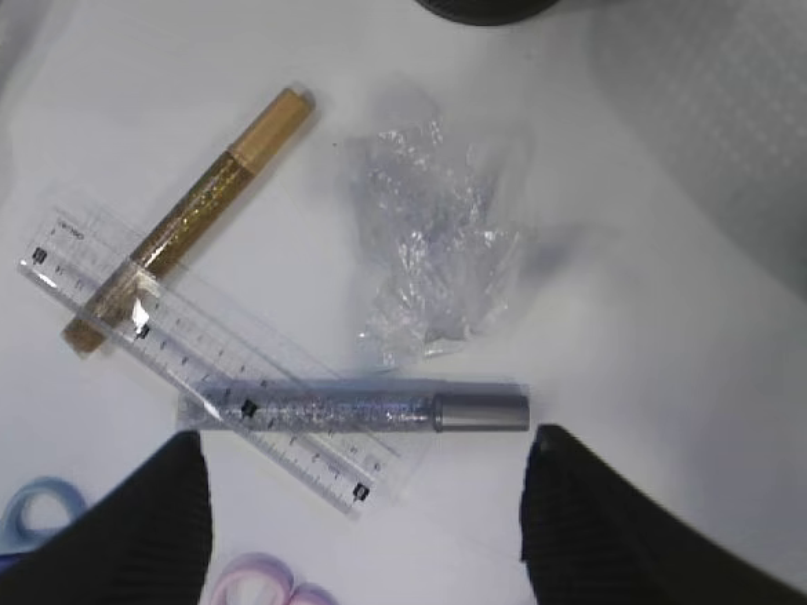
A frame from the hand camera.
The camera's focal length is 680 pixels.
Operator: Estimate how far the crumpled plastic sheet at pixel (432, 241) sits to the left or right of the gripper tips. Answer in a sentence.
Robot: Measured left/right from the fingertips, the crumpled plastic sheet at pixel (432, 241) sits 2.8 cm right.
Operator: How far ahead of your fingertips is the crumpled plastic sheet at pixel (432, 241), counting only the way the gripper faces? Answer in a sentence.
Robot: Depth-wise, along the approach, the crumpled plastic sheet at pixel (432, 241) lies in front of the fingers by 13.4 cm.
